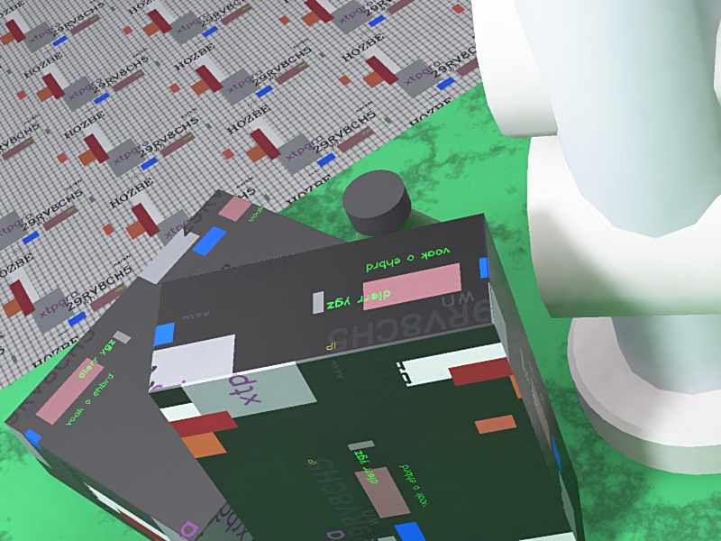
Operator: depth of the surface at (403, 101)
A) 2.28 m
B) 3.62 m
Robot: A)
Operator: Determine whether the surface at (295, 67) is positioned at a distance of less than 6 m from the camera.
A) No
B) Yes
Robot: B)
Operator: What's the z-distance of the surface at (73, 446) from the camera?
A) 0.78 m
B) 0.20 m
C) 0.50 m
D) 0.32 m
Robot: A)
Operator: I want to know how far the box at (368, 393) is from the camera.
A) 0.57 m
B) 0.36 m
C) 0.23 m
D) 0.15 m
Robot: A)
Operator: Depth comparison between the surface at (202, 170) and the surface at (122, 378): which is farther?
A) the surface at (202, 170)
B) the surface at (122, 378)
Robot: A)
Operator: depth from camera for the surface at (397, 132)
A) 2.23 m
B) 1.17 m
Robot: A)
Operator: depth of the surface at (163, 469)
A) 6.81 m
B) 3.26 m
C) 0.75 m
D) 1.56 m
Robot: C)
